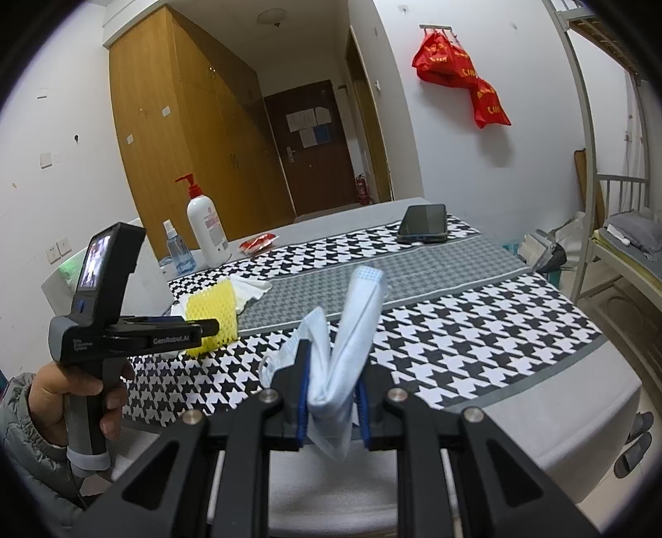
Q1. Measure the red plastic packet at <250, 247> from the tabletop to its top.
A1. Approx. 1in.

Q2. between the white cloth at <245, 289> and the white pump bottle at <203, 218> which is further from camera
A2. The white pump bottle.

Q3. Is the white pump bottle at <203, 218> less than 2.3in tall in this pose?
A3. No.

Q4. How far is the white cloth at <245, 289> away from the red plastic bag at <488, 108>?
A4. Approx. 57in.

